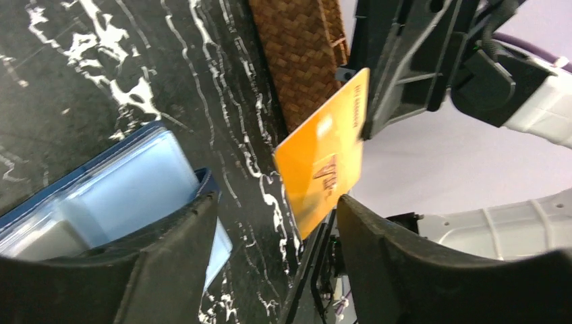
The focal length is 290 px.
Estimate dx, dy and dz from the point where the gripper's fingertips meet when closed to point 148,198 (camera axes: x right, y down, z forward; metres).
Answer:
(-0.066, 0.000, 0.001)

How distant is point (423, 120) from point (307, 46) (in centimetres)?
40.6

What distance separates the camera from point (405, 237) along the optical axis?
0.089 m

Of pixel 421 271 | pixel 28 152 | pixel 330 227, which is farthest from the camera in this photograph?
pixel 330 227

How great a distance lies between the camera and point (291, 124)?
36.9 cm

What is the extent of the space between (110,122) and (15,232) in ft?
0.225

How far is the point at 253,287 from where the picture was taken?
0.841ft

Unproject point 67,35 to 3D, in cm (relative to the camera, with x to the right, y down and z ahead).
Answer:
(-10.1, -6.1, 13.7)

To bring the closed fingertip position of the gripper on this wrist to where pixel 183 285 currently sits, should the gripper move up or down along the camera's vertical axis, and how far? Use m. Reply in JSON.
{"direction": "down", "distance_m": 0.023}

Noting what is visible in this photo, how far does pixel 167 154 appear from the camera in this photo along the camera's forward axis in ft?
0.527

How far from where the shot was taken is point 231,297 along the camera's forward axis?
8.86 inches

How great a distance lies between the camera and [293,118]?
0.366m

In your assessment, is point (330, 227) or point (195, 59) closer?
point (195, 59)

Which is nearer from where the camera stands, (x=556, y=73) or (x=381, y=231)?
(x=381, y=231)

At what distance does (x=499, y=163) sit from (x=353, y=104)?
0.655 m

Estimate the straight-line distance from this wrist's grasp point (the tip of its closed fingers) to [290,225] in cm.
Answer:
21.3

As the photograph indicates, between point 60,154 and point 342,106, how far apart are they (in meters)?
0.123

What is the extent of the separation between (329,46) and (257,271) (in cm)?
24.4

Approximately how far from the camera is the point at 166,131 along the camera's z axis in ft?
0.530

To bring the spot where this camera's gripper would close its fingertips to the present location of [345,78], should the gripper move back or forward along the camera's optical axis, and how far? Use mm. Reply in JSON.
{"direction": "forward", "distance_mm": 69}

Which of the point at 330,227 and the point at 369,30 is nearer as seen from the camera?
the point at 369,30

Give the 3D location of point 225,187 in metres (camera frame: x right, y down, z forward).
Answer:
(-0.045, 0.019, 0.240)

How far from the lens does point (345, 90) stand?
0.366ft

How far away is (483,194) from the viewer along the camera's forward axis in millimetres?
650

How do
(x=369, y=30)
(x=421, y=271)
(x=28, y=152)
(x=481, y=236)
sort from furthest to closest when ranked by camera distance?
1. (x=481, y=236)
2. (x=369, y=30)
3. (x=28, y=152)
4. (x=421, y=271)

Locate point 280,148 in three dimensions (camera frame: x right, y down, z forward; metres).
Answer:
(0.000, -0.006, 0.100)

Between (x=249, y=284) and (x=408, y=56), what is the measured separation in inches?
8.32
